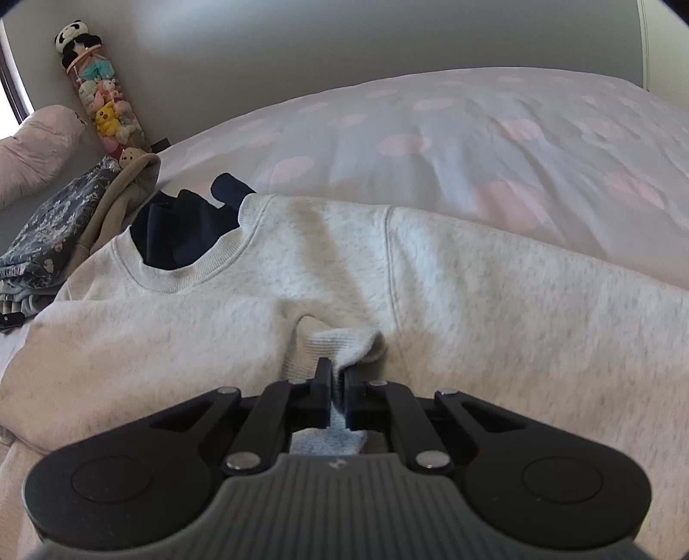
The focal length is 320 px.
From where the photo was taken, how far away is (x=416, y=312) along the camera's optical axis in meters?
0.168

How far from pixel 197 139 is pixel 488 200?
2.563 feet

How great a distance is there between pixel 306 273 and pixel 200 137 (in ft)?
2.465

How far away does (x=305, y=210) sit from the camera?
0.238 m

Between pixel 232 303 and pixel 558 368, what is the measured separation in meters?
0.196

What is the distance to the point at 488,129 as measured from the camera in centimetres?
33.2

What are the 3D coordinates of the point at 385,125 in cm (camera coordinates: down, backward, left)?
(-23.2, -41.3, -6.4)

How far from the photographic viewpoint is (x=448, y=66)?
1.169 m

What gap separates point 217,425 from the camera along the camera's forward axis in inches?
2.68

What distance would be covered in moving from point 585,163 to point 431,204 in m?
0.186

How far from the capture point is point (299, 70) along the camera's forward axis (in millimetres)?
1274

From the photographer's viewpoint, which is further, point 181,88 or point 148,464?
point 181,88

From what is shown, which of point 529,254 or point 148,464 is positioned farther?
point 529,254

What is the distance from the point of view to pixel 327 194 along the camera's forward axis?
31.0 centimetres

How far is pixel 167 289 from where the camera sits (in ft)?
0.822

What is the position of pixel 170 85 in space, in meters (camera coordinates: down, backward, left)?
(-1.122, -1.329, 0.939)

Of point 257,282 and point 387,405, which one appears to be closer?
point 387,405
